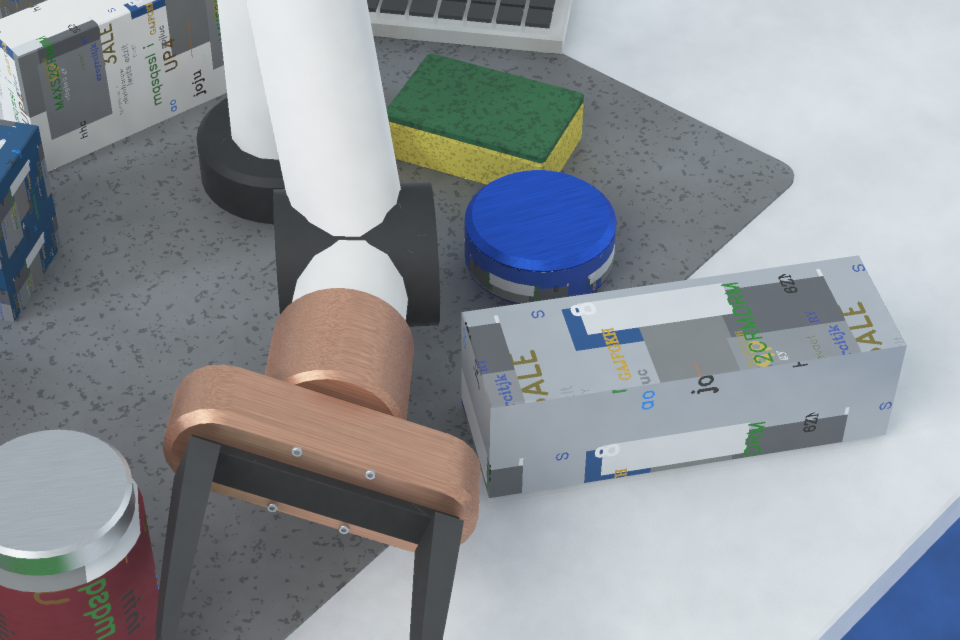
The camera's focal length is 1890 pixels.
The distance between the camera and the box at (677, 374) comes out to 921mm.
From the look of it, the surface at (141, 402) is 997mm from the camera.
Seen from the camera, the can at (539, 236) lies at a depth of 1041mm.
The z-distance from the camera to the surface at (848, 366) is 939mm.
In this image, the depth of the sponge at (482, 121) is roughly 1115mm.
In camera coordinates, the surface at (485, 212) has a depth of 1055mm.
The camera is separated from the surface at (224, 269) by 1071mm.
